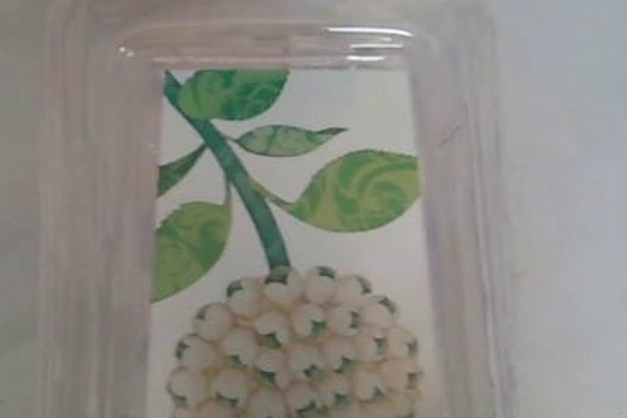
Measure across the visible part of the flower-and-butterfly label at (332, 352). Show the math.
True size ≈ 3.5 cm
Endpoints: (151, 352), (432, 352)
Apparent size = 432 - 151 = 281 px
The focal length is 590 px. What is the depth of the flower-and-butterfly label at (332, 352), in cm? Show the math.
Distance from the camera = focal length * true size / apparent size = 590 * 3.5 / 281 = 7.3 cm
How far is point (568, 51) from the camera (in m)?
0.12
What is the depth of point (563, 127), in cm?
12.3
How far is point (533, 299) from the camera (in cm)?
11.8
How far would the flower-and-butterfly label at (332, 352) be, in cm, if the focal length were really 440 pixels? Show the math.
Distance from the camera = focal length * true size / apparent size = 440 * 3.5 / 281 = 5.5 cm
